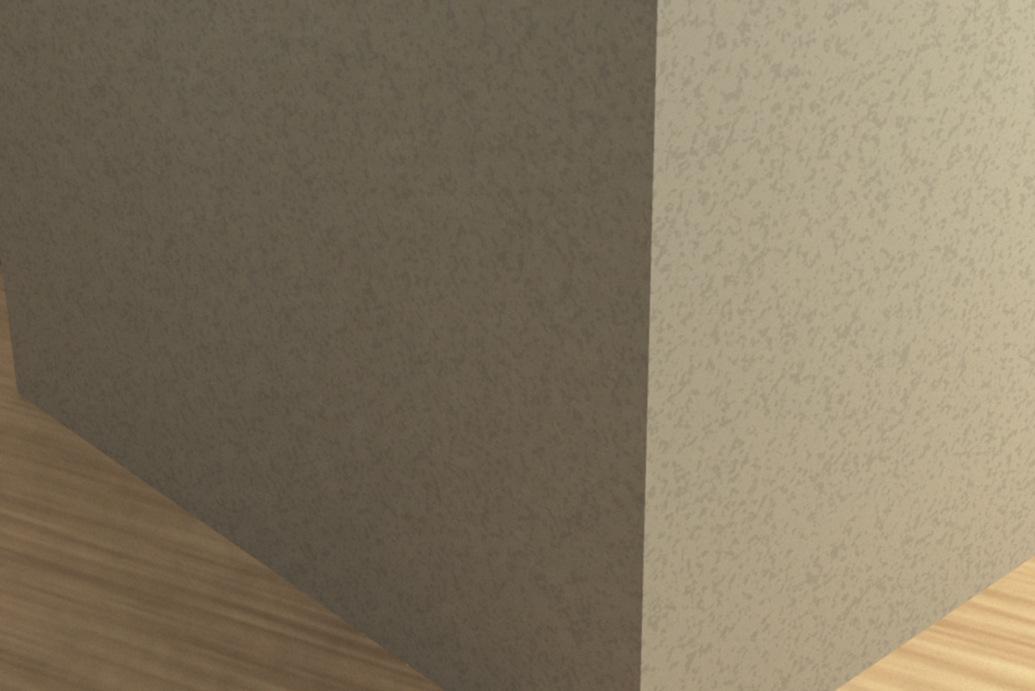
Question: What's the z-distance of pixel 354,445 from the camera?
Answer: 654 millimetres.

Question: Pixel 848,339 vs pixel 230,441, which is nearer the lens?
Answer: The nearer one is pixel 848,339.

Question: What is the distance between the camera and pixel 606,221?
Answer: 547 millimetres from the camera.

